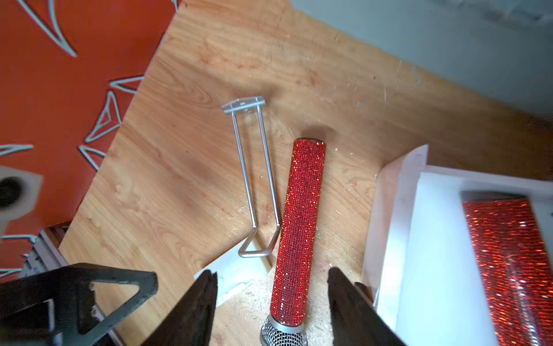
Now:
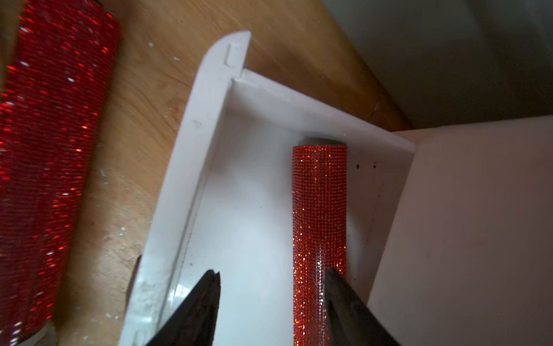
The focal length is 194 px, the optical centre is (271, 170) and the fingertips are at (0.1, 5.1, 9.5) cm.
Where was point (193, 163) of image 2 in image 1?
[403, 224]
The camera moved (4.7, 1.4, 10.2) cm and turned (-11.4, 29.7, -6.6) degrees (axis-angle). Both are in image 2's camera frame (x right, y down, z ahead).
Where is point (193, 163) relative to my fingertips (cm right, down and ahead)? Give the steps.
In image 1: (403, 224)
Lens distortion: small
Corrected for the turn = (403, 224) rotated by (11.4, -29.7, 6.6) degrees = (281, 185)
Shift in x = 281 - 193 = 88 px
Pixels from centre = 281 - 271 = 10 px
Depth = (focal length × move right - pixels from centre × move ahead) / shift = (194 × 4.7 - 10 × 10.2) / 88 = (911.8 - 102) / 88 = 809.8 / 88 = 9.2 cm
Right of the camera = (x - centre x) × depth / focal length = (193 - 271) × 9.2 / 194 = -3.7 cm
Down from the camera = (y - centre y) × depth / focal length = (163 - 170) × 9.2 / 194 = -0.3 cm
From the fingertips = (right, down, depth) - fingertips = (-3.7, -0.3, 9.2) - (0.1, 5.1, 9.5) = (-3.8, -5.4, -0.3) cm
Between the fingers? no
